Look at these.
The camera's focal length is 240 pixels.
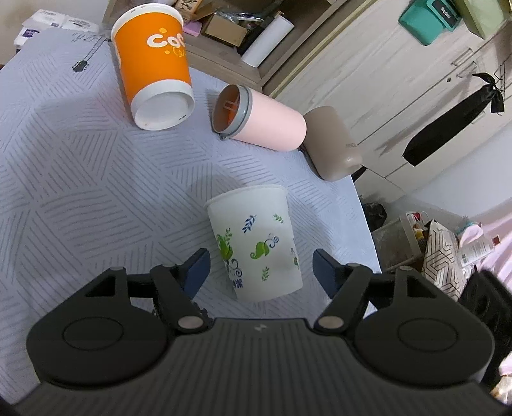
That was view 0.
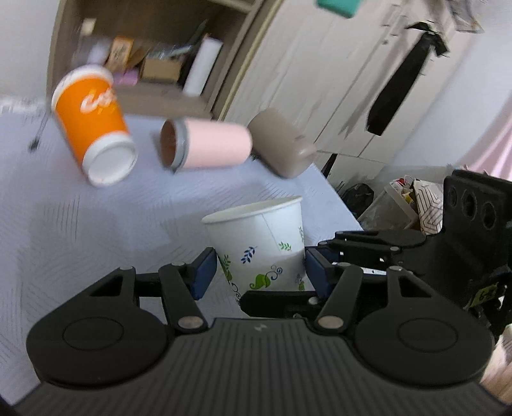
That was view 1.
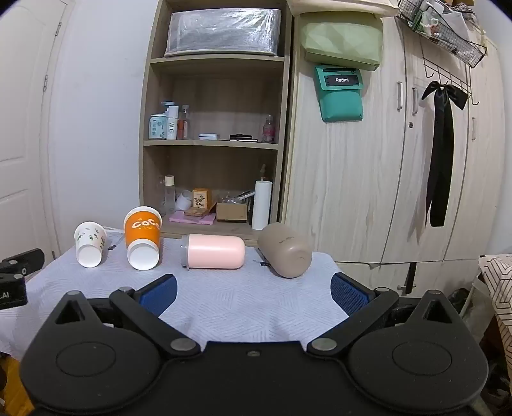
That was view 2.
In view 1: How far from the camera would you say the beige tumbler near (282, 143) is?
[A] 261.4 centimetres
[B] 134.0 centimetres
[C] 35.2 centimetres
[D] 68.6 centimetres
[C] 35.2 centimetres

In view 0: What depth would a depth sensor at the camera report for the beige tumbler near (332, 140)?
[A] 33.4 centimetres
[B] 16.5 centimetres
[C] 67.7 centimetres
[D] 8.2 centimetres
[A] 33.4 centimetres

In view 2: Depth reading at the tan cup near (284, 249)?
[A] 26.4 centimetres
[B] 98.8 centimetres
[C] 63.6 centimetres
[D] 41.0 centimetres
[D] 41.0 centimetres

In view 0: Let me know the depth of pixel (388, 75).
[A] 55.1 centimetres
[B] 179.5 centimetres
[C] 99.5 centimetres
[A] 55.1 centimetres

